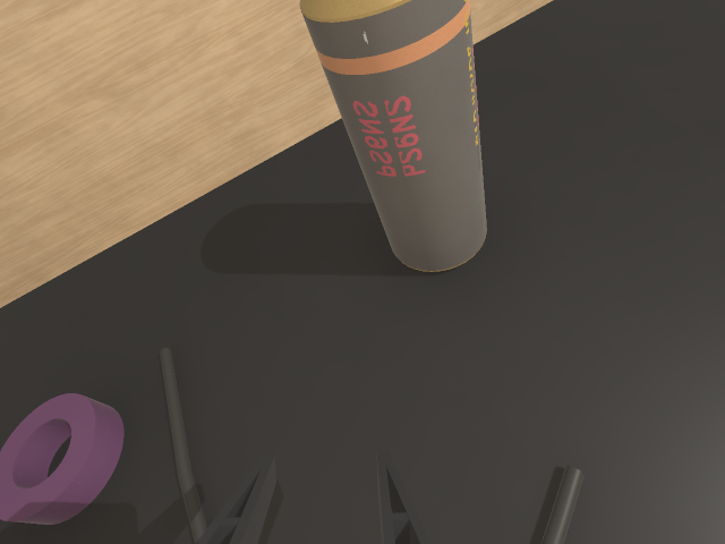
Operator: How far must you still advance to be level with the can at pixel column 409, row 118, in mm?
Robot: 45 millimeters.
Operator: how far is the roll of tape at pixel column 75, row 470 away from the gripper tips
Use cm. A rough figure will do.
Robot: 15 centimeters.
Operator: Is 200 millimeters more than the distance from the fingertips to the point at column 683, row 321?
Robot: Yes.
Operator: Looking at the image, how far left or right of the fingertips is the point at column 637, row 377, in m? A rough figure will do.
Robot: Right: 0.12 meters.
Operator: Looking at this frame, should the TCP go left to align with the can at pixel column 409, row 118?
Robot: No.
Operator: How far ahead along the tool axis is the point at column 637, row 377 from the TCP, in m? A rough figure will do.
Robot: 0.05 meters.
